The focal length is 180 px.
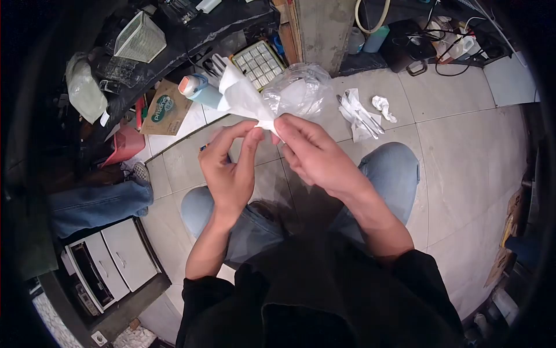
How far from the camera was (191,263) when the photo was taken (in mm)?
287

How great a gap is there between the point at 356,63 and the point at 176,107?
0.77 meters

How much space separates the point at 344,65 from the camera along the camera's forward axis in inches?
21.87

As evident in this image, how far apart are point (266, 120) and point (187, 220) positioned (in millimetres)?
264

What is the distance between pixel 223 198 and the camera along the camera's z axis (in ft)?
0.68

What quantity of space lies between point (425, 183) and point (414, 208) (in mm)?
121

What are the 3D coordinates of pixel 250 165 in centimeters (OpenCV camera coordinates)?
(-3.4, -1.8, 20.8)

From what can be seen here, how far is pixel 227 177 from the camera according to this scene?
19.7 centimetres

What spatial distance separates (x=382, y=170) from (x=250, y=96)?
234 mm

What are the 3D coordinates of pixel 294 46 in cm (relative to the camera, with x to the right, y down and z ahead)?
(4.0, -34.8, 36.8)

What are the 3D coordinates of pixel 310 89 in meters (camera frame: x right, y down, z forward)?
(0.101, -0.285, 0.503)

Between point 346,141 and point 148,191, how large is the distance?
1.05 metres

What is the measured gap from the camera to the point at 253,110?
178 mm

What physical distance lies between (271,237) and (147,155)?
0.89 meters

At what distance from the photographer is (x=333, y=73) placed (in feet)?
1.88

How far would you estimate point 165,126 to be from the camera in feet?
2.07

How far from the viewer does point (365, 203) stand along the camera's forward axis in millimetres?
207

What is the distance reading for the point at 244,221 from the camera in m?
0.36
